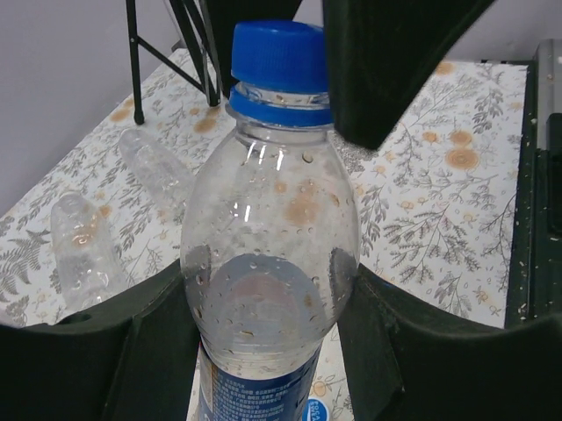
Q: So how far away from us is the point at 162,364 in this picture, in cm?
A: 8.7 cm.
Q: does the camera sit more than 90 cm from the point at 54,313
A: No.
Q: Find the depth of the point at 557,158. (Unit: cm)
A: 41.3 cm.
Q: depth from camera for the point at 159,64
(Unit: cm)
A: 78.3 cm.
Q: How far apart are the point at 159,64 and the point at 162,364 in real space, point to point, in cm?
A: 82.8 cm.
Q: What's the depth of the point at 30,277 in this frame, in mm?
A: 461 mm.
